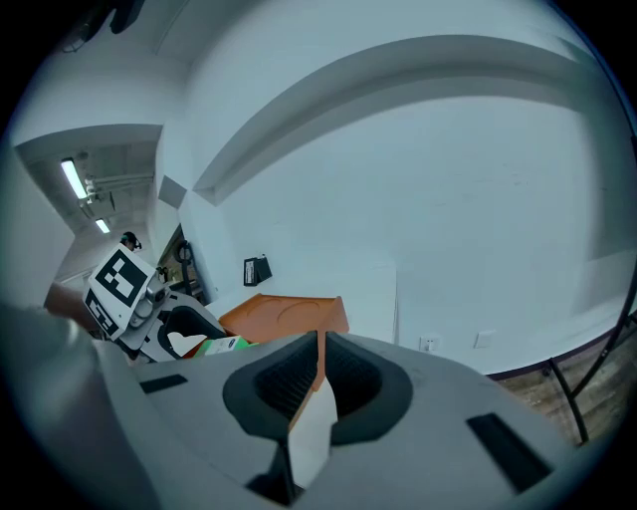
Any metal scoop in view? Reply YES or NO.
NO
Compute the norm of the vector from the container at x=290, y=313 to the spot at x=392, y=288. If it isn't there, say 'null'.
347 mm
